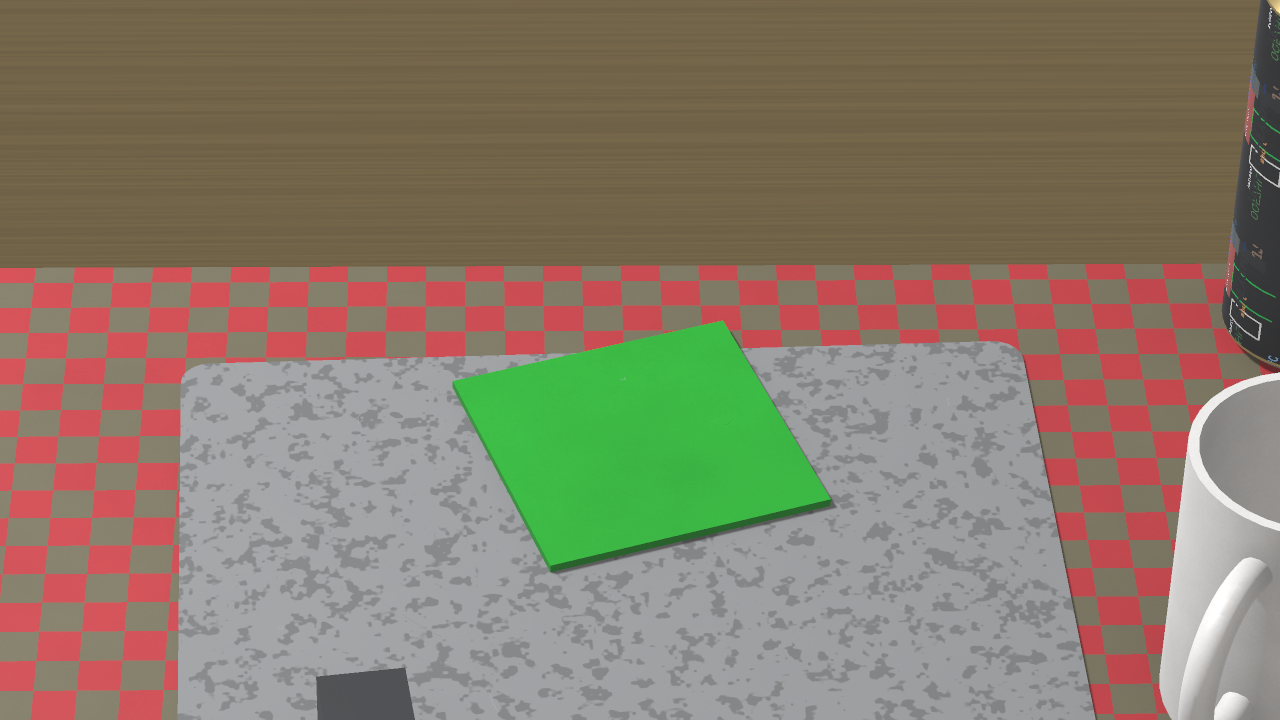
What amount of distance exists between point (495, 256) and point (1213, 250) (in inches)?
11.69

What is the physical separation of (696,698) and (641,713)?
17 mm

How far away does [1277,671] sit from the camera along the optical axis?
1.322 m

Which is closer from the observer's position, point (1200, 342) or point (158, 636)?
point (158, 636)

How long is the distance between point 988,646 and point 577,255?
617 millimetres

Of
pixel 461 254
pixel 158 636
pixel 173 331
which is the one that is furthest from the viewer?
pixel 461 254

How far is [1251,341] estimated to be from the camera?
148.0 cm

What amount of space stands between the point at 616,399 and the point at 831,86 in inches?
19.07

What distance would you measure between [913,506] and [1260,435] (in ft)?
0.406

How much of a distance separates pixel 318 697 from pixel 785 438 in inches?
7.52

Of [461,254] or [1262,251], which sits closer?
[1262,251]

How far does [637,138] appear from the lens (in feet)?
6.352

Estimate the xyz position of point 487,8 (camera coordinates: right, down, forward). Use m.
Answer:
(-0.060, -0.139, 1.893)

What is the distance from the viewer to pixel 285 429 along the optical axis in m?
1.451

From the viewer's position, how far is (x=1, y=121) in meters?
1.921

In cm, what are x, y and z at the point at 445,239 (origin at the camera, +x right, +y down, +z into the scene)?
(-8.0, -4.9, 196.7)

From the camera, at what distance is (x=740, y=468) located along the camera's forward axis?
1.437m

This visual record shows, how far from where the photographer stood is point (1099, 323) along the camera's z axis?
1499 mm

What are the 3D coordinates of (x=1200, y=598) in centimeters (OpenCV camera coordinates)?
(15.5, 6.6, 132.6)

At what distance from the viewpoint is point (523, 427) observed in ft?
4.757

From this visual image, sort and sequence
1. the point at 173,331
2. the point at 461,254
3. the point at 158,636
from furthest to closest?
the point at 461,254 > the point at 173,331 > the point at 158,636

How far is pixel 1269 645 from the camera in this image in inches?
51.86
